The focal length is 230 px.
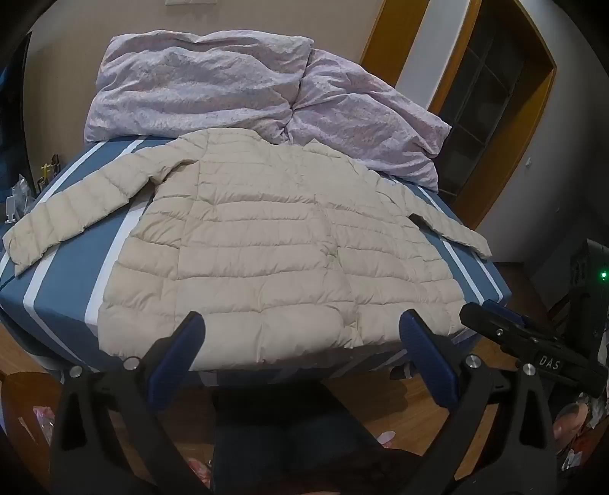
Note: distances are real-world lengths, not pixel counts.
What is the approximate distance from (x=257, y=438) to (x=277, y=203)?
1.339 feet

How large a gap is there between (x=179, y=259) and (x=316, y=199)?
0.812 ft

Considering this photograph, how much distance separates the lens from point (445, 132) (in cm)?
72.2

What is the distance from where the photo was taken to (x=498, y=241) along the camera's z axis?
1702 millimetres

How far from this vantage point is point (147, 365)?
61 millimetres

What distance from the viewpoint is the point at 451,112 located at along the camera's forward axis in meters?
1.048

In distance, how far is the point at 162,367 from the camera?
0.063m

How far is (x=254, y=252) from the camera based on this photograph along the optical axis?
283 mm

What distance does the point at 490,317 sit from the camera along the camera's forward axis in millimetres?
123

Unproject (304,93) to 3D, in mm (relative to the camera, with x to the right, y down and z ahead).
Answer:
(4, -455, 581)

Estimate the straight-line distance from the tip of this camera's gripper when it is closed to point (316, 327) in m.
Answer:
0.101

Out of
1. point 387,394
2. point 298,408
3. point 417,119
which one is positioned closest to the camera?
point 298,408

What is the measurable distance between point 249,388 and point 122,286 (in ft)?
1.158

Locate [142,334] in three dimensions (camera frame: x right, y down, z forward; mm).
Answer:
(-157, 84, 179)

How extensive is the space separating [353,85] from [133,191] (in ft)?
2.070

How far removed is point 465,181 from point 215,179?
1858mm

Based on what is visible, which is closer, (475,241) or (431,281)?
(431,281)

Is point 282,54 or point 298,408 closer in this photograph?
point 298,408

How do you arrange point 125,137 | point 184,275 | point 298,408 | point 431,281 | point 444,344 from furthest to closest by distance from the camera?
point 125,137
point 298,408
point 431,281
point 184,275
point 444,344

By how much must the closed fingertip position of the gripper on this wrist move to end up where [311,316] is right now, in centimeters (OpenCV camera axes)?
(0.9, 3.3, 10.0)

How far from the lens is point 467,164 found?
1.362 m

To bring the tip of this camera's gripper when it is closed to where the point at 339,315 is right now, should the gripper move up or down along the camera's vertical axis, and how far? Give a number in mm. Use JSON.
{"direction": "down", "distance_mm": 37}

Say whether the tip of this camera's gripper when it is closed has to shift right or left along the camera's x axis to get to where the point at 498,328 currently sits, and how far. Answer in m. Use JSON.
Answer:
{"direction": "right", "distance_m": 0.135}

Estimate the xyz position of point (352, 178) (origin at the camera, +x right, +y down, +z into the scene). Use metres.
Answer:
(0.122, -0.175, 0.562)

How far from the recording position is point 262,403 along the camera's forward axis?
0.394m

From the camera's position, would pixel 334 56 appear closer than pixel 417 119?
Yes

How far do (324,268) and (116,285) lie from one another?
0.247 m
